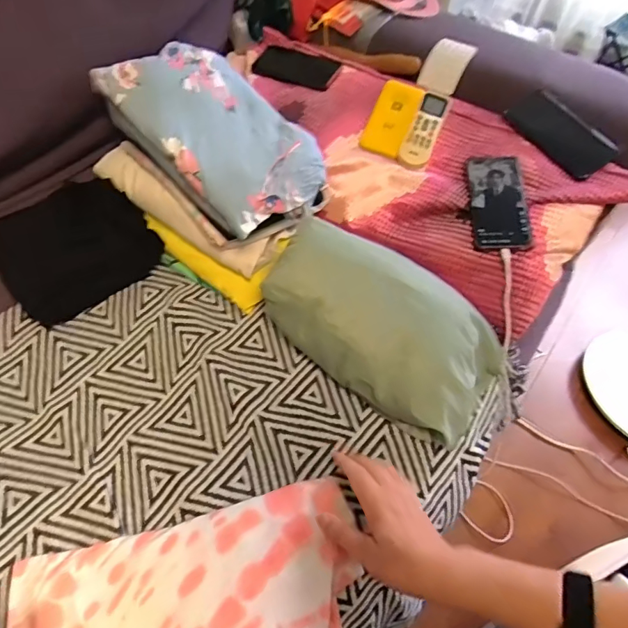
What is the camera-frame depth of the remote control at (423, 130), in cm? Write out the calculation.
Opposite edges: (441, 95), (409, 168)
True size parallel to the image plane ≈ 12.7 cm
Apparent size = √((441 - 409)² + (168 - 95)²) = 80 px
Focal length ≈ 470 px
Distance = focal length × true size / apparent size = 470 × 12.7 / 80 = 74.6 cm
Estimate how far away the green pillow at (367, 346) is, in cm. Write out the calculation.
Opposite edges: (277, 262), (486, 393)
True size parallel to the image plane ≈ 31.7 cm
Apparent size = √((486 - 277)² + (393 - 262)²) = 247 px
Distance = focal length × true size / apparent size = 470 × 31.7 / 247 = 60.3 cm
